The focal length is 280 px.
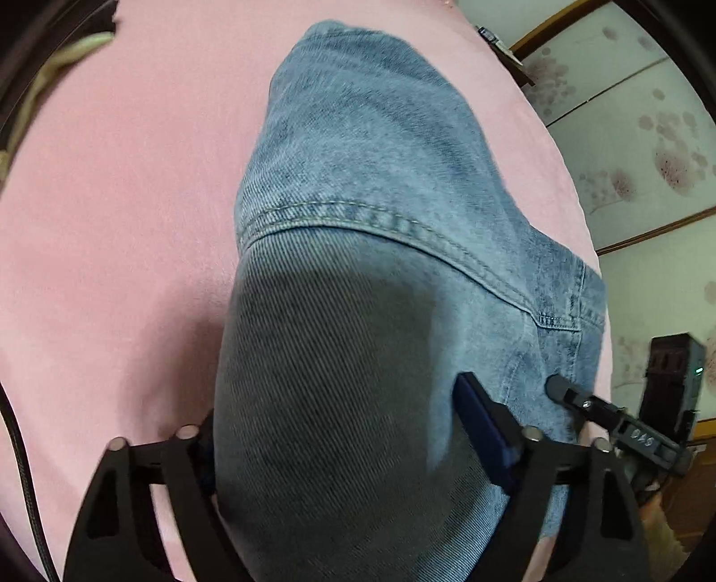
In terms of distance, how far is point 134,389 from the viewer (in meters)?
0.083

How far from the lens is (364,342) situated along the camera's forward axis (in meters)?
0.070

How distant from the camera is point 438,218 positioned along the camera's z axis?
8.8cm

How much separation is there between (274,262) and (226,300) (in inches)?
2.23

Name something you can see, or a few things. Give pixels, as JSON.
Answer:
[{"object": "jeans", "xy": [367, 224]}]

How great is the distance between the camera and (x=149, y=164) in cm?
9.9

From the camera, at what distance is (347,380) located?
0.219 feet

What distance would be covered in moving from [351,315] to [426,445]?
5.2 centimetres

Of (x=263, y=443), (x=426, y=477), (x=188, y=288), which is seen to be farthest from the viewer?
(x=188, y=288)

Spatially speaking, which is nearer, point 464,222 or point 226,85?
point 464,222

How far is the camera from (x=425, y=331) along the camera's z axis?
0.083m

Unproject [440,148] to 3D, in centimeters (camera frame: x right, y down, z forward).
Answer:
(3.5, -6.6, 10.0)

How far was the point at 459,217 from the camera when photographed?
0.098 metres

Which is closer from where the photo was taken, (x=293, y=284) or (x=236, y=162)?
(x=293, y=284)

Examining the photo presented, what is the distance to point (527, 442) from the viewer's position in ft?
0.202

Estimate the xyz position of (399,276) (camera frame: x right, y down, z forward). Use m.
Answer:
(0.012, -0.008, 0.077)

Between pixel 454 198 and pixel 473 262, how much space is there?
0.026 meters
